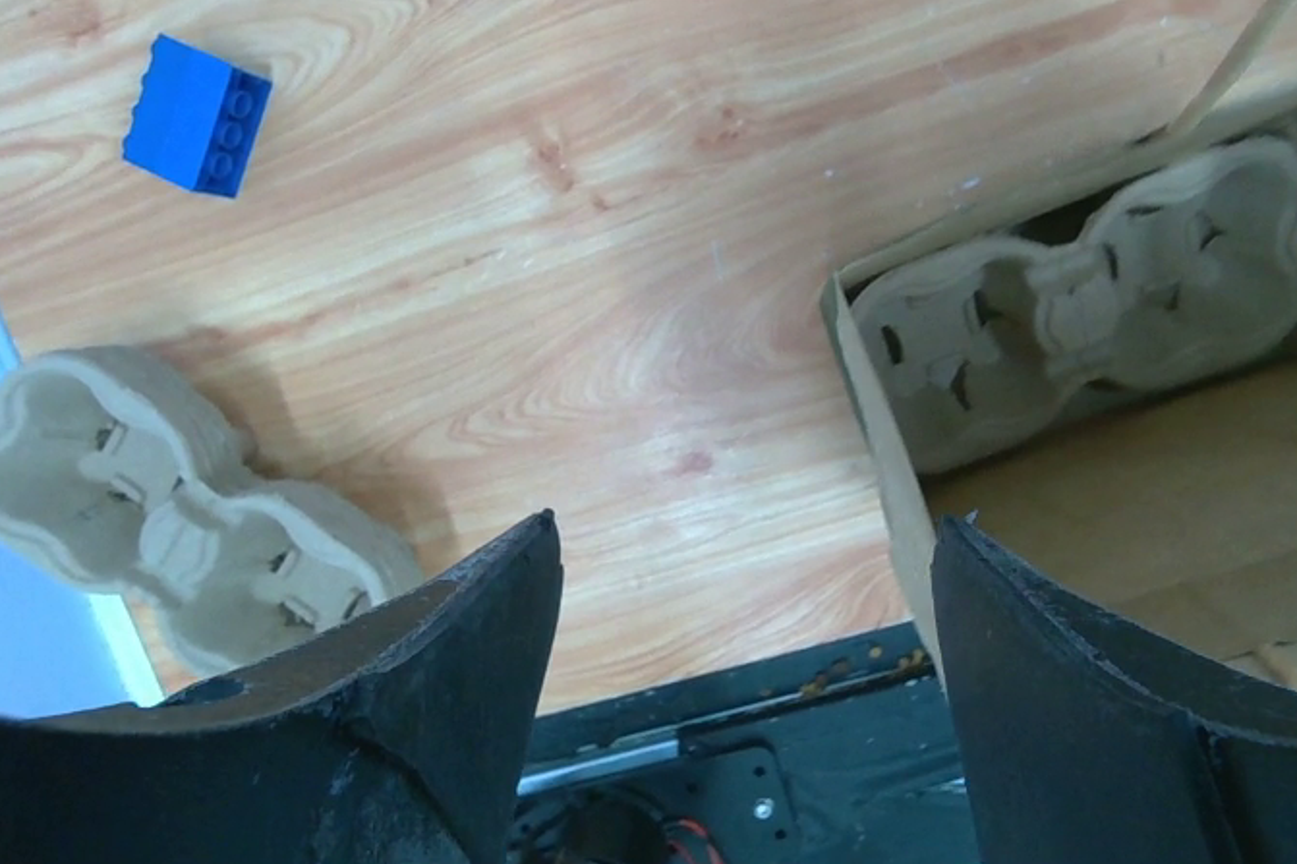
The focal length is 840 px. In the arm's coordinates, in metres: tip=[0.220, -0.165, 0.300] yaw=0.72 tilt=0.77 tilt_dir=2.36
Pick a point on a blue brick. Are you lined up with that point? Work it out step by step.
Blue brick: pixel (194, 124)
Going straight down, the gripper lands at: (783, 405)
Error right in the image ≈ -0.287 m
Error up in the image ≈ 0.134 m
Image right, in the arm's axes = (cos(yaw), sin(yaw)) = (cos(0.72), sin(0.72)) = (0.752, 0.659)
Image up, in the arm's axes = (-sin(yaw), cos(yaw)) = (-0.659, 0.752)
Move = error right × image right + error up × image up = -0.287 × (0.752, 0.659) + 0.134 × (-0.659, 0.752) = (-0.304, -0.088) m
Goal = tip + move = (0.220, -0.165) + (-0.304, -0.088) = (-0.084, -0.253) m
Length of the move = √((-0.304)² + (-0.088)²) = 0.316 m
Lined up (within 0.02 m)? 0.316 ≥ 0.02, so no
